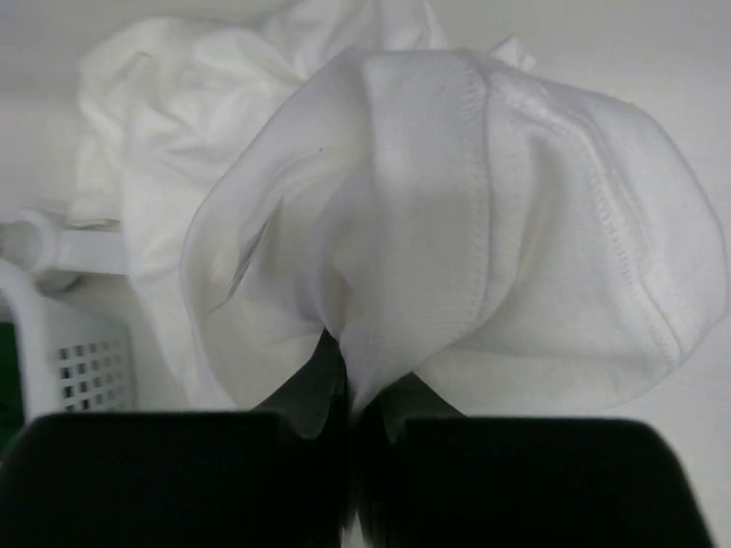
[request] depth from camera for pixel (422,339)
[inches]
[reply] It's about 4.4 in away.
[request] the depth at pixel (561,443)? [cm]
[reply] Pixel (561,443) sits about 3.3 cm away.
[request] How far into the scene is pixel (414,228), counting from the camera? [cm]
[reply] Somewhere near 11.7 cm.
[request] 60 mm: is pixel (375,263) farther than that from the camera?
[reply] yes
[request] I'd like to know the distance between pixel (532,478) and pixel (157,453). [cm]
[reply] Somewhere around 2.8 cm.
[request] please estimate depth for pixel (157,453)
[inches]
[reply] Somewhere near 1.3 in.
